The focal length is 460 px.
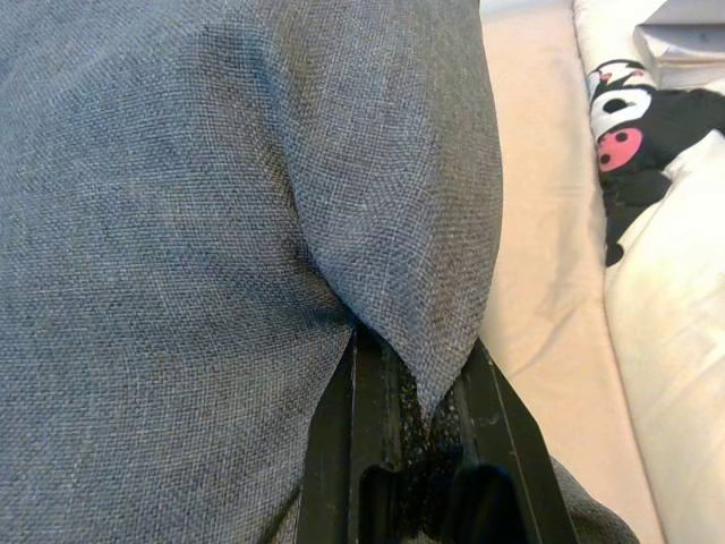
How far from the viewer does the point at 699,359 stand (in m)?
0.26

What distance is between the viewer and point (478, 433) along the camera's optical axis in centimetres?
6.6

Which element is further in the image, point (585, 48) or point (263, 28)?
point (585, 48)

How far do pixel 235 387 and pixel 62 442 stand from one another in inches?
1.17

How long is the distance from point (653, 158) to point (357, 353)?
38.7 cm

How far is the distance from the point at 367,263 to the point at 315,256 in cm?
1.4

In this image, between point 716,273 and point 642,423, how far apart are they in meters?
0.10

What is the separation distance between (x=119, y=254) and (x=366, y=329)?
0.154 feet

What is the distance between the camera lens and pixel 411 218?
0.07 meters

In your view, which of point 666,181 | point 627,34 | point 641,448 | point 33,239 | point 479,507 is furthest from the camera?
point 627,34

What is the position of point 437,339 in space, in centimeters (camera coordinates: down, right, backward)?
(1.2, 1.2, -7.1)

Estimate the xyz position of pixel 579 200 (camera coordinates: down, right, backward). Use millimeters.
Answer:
(-54, 188, -396)

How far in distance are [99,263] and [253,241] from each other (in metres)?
0.03

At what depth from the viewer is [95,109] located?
0.09 meters

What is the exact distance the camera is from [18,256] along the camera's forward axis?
85 mm

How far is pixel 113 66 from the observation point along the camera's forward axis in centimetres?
8.8

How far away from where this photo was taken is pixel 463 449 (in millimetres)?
65

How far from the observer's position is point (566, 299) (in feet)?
1.11

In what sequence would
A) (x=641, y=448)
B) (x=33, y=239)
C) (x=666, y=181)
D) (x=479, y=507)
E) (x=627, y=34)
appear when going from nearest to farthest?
(x=479, y=507)
(x=33, y=239)
(x=641, y=448)
(x=666, y=181)
(x=627, y=34)

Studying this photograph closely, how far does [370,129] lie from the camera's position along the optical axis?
8.4 cm

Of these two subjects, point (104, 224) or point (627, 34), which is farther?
point (627, 34)

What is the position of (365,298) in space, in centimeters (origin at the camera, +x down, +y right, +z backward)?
(0.6, 0.0, -7.7)
